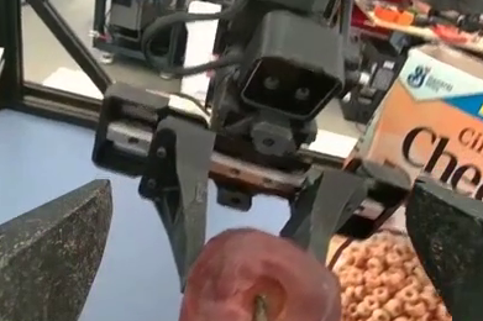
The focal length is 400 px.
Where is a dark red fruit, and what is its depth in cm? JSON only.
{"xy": [255, 273], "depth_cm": 13.7}
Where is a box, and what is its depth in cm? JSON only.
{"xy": [474, 129], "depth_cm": 28.4}
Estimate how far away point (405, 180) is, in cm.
24.4
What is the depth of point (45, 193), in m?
0.51
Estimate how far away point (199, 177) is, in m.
0.20
